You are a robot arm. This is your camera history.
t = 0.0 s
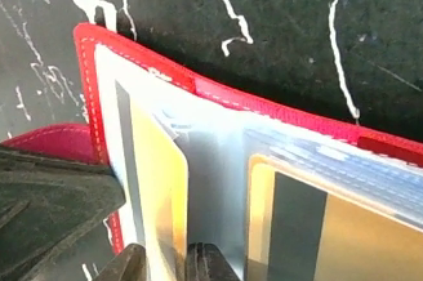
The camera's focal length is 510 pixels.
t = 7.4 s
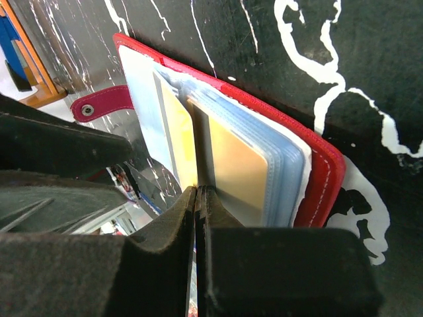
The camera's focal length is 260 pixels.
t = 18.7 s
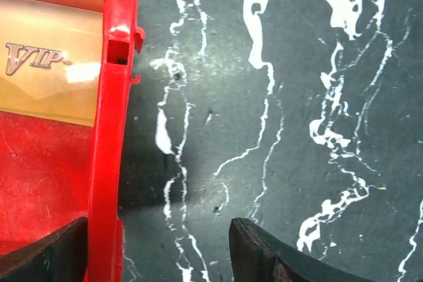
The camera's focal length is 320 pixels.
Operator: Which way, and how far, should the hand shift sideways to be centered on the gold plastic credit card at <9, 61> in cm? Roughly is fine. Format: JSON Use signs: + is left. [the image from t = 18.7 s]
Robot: {"left_cm": 7}
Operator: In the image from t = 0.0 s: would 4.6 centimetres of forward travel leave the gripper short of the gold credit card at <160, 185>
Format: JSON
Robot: {"estimate": false}
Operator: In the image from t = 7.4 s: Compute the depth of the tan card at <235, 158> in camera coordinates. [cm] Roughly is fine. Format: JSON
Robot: {"estimate_cm": 11}
